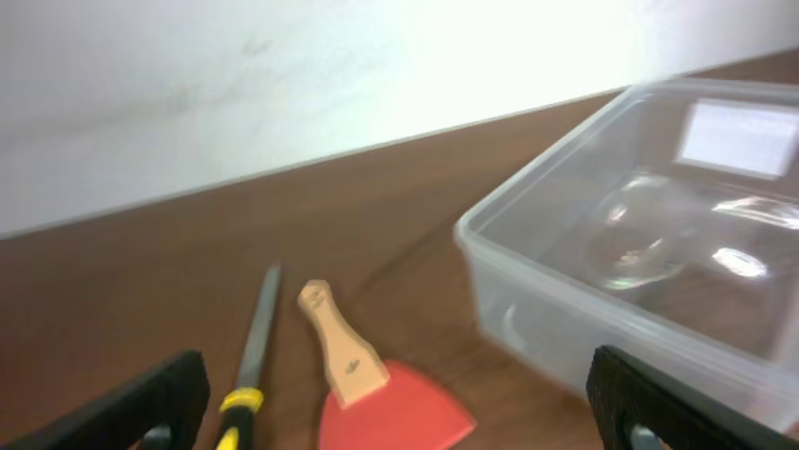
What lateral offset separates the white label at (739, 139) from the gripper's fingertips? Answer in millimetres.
right by 313 millimetres
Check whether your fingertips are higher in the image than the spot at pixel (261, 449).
yes
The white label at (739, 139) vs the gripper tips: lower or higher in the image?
higher
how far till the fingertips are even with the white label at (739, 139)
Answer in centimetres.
29.9 centimetres
